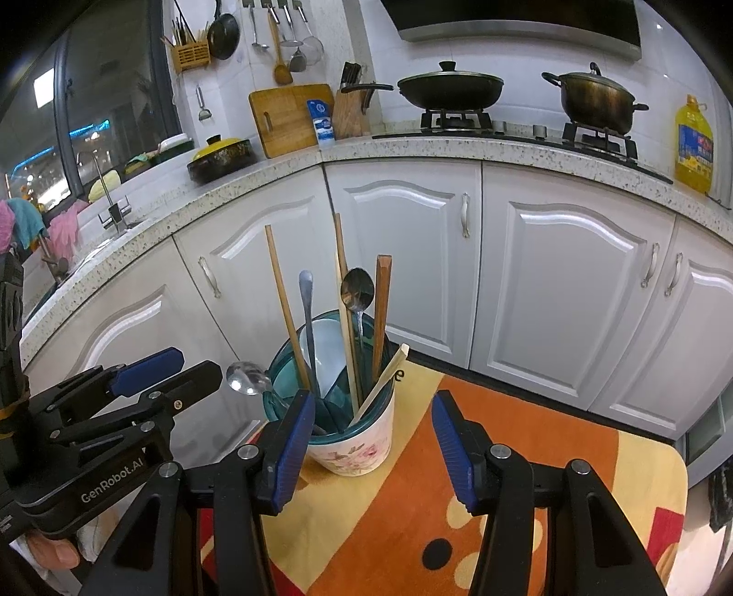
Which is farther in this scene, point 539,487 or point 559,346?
point 559,346

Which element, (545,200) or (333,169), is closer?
(545,200)

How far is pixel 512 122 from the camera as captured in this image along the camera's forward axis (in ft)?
2.458

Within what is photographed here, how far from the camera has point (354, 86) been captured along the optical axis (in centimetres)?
67.9

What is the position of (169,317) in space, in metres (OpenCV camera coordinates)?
(-0.432, -0.018, 0.504)

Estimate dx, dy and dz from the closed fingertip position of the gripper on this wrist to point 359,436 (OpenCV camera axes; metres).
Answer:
(-0.008, 0.048, 0.078)

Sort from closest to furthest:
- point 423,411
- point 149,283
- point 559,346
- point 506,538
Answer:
point 506,538, point 423,411, point 149,283, point 559,346

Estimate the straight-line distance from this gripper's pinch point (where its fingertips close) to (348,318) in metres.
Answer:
0.138

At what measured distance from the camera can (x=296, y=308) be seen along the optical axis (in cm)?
82.7

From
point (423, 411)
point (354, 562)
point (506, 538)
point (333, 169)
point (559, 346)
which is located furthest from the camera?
point (333, 169)

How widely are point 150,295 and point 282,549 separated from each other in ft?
1.709

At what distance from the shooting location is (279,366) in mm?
263

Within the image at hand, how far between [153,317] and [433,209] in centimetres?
68.0

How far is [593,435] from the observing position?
0.246 meters

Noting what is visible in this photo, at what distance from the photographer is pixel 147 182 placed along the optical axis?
2.309 ft

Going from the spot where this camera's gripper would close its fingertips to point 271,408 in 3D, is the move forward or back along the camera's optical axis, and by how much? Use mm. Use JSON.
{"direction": "forward", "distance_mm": 102}

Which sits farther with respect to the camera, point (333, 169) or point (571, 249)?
point (333, 169)

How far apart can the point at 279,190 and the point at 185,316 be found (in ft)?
1.259

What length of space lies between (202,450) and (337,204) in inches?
32.50

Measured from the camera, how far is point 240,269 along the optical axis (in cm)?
62.7

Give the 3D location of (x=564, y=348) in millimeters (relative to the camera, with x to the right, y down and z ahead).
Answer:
(525, 59, 627)

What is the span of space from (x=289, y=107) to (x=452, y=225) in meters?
0.774

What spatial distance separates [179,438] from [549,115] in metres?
1.554

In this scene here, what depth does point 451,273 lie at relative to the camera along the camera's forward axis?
2.355 feet

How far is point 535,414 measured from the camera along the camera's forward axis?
29.4 cm

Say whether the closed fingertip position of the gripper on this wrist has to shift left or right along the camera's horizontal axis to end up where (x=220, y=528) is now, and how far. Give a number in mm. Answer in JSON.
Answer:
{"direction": "left", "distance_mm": 35}

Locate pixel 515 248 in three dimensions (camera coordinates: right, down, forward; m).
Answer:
(0.332, -0.175, 0.562)
